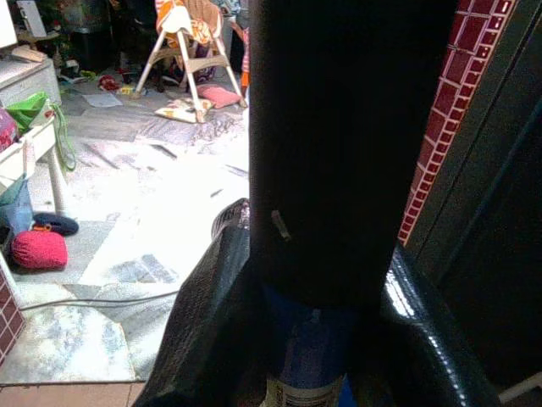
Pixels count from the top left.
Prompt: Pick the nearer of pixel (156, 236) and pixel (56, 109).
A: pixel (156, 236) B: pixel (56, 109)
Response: B

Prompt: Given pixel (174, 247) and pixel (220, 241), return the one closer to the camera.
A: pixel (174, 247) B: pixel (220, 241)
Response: B

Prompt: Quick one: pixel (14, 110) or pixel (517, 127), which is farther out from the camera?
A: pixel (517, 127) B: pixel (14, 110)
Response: B

